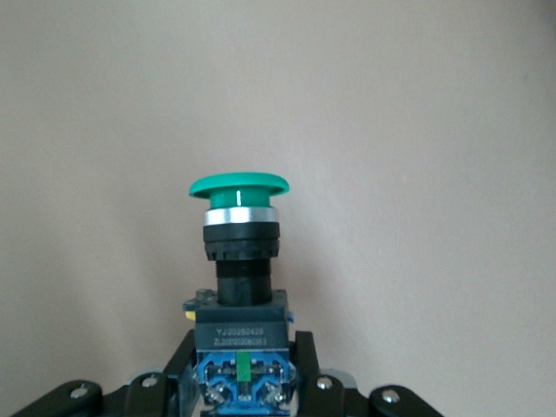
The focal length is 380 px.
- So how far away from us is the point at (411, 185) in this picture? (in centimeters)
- Approximately 25.2 cm
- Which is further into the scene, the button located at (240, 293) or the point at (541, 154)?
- The point at (541, 154)
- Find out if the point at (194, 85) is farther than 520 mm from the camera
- No
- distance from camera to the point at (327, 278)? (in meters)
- Approximately 0.250 m
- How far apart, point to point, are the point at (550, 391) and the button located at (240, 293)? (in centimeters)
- Approximately 24.1 cm
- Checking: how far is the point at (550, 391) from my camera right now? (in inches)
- Approximately 9.6 in
